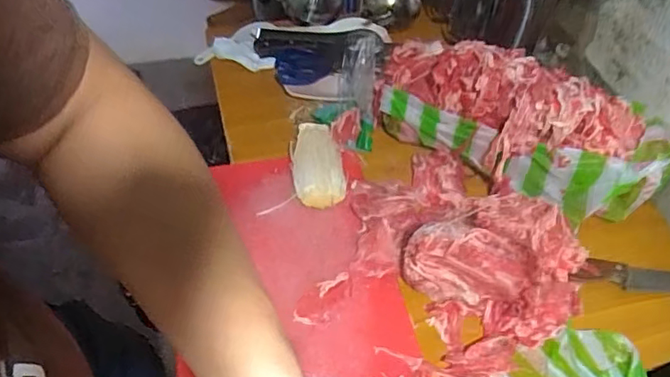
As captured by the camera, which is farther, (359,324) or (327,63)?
(327,63)

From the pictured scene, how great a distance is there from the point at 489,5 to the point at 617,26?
0.228 meters

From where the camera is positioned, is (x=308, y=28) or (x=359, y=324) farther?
(x=308, y=28)

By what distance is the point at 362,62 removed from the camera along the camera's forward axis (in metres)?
0.850

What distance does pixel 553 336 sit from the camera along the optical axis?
0.616 m

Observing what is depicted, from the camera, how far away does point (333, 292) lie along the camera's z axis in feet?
2.126

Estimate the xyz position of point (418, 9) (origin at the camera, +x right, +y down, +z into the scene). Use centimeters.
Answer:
(16.6, -35.6, 105.3)

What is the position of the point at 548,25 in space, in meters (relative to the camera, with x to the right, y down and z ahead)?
(0.362, -0.276, 0.883)

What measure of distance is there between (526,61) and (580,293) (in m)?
0.307

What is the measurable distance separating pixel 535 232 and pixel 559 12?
0.421m

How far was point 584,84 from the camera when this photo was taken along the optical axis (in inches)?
27.18

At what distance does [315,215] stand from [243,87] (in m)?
0.317

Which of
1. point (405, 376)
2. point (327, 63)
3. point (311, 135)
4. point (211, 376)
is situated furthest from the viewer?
point (327, 63)

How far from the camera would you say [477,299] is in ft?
2.104

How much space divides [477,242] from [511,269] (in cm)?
5.3

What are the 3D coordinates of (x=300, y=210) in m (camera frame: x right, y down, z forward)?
(-0.048, 0.031, 0.733)

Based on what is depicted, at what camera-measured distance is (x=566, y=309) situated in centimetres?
62.9

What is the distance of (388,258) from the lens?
68.0 cm

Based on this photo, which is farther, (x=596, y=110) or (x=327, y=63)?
(x=327, y=63)

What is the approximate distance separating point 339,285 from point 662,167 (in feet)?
1.493

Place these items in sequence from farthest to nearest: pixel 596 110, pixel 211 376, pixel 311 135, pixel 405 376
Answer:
pixel 311 135 > pixel 596 110 > pixel 405 376 > pixel 211 376

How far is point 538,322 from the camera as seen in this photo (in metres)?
0.618

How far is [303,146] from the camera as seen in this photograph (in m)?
0.779
